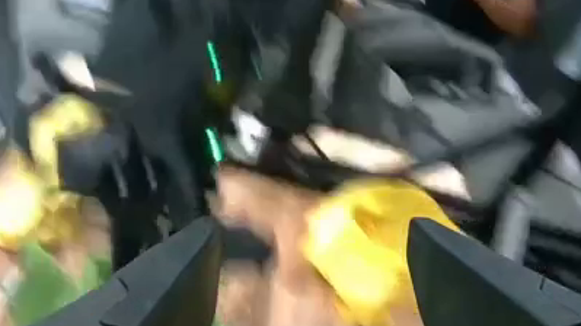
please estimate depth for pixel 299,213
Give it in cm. 70.9 cm
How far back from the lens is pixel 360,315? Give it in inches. 22.0 in
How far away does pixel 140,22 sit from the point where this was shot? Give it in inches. 10.1 in
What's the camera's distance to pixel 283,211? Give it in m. 0.702 m
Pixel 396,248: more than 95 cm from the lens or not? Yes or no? no
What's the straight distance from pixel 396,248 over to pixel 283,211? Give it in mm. 170 mm
